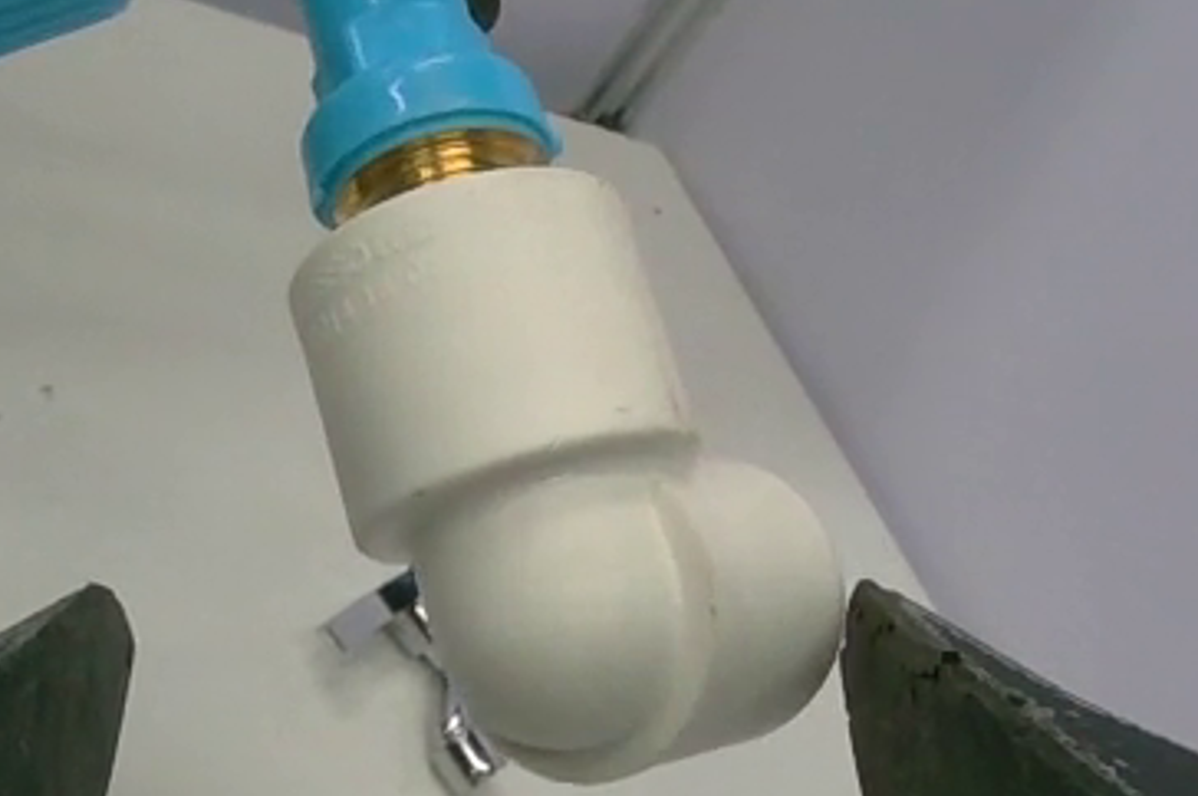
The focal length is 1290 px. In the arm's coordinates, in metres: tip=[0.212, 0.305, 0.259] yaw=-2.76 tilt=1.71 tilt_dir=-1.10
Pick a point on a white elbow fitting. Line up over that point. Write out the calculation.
White elbow fitting: at (633, 590)
Where the gripper would land: (487, 626)
Offset right in the picture ≈ -0.002 m
Offset up in the picture ≈ -0.019 m (measured parallel to the ground, though from here the point appears above the landing spot)
Picture right, in the arm's axes = (cos(yaw), sin(yaw)) = (cos(-2.76), sin(-2.76)) = (-0.928, -0.372)
Picture up, in the arm's axes = (-sin(yaw), cos(yaw)) = (0.372, -0.928)
Move = offset right · picture right + offset up · picture up = -0.002 · (-0.928, -0.372) + (-0.019) · (0.372, -0.928) = (-0.005, 0.018) m
New position = tip + move = (0.212, 0.305) + (-0.005, 0.018) = (0.207, 0.323) m
Length of the move = √((-0.005)² + 0.018²) = 0.019 m
Already lined up (within 0.02 m)? 0.019 < 0.02, so yes
